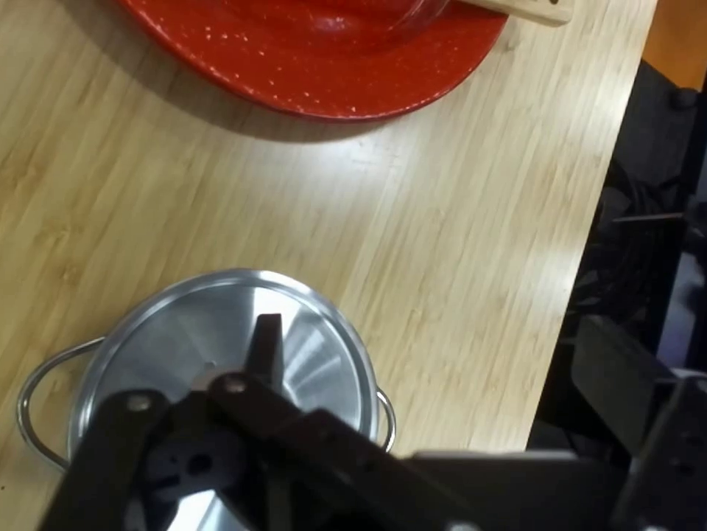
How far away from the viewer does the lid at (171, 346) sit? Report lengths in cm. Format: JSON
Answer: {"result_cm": 19.9}
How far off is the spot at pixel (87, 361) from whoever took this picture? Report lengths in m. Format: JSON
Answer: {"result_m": 0.233}
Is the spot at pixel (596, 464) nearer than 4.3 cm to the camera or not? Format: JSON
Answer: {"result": false}
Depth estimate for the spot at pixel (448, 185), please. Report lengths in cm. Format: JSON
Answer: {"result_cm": 31.7}
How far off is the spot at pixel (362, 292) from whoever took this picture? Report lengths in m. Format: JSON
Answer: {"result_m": 0.291}
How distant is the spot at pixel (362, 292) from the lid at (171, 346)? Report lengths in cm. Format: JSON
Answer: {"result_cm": 11.9}
